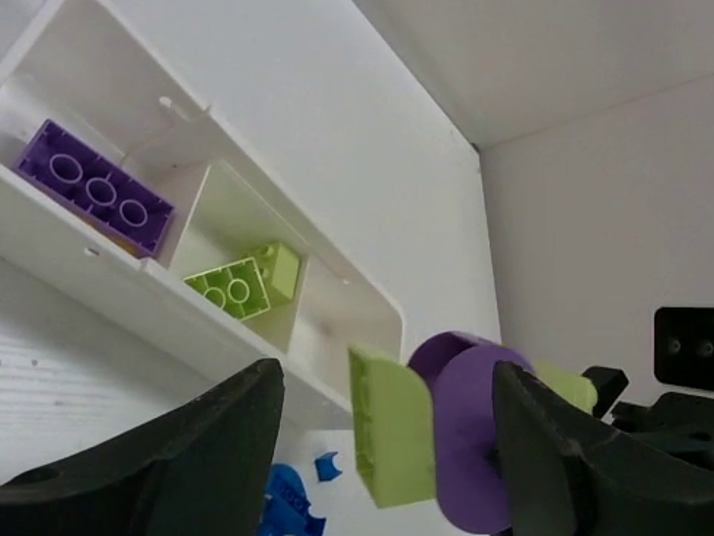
**Question:** If the arm must grab whichever item is horizontally nearer the right edge of the image, which does it take, the purple brick near (59, 163) or the green brick near (392, 407)?
a: the green brick
b: the purple brick
**Answer:** a

**Question:** Moving your eyes downward from the top of the picture, which do you hit first: the purple brick near (59, 163) or the green brick near (392, 407)?
a: the purple brick
b: the green brick
**Answer:** a

**Question:** Compared with the green brick near (392, 407), does the purple brick near (59, 163) have more room between it and the photo's top edge?
a: yes
b: no
**Answer:** b

**Question:** Starting at the middle of the photo, does the path to the purple brick near (59, 163) head away from or towards the right border?
a: towards
b: away from
**Answer:** b

